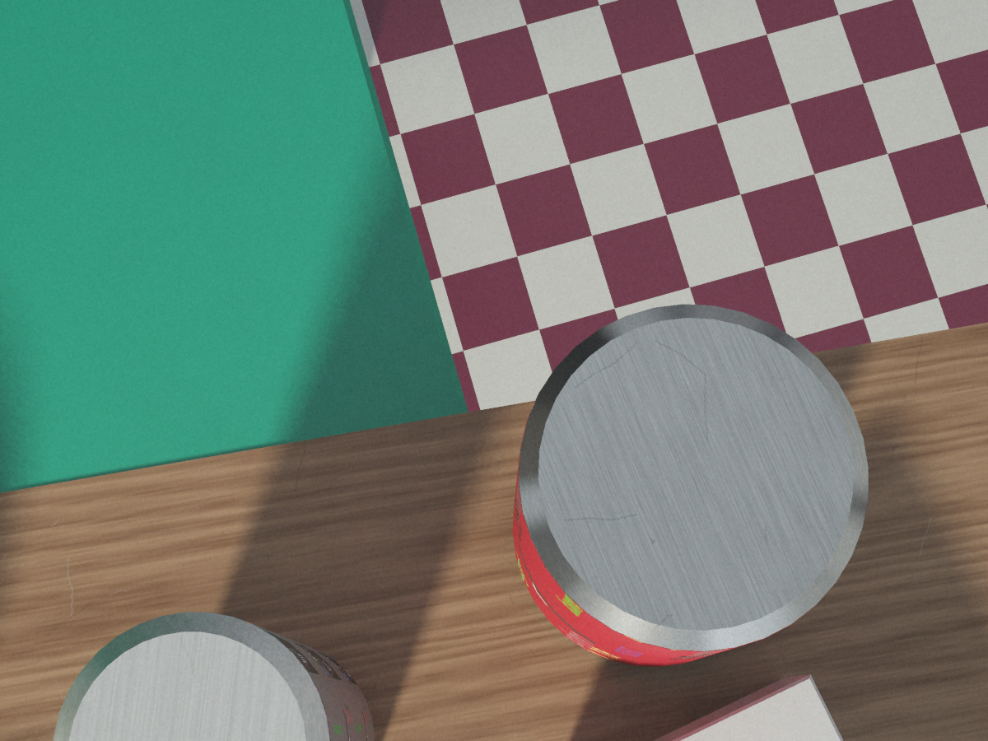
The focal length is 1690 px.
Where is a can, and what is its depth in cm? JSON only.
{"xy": [686, 486], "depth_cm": 35.4}
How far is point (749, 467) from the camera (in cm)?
35.4
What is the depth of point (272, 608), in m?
0.46
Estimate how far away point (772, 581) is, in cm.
35.0
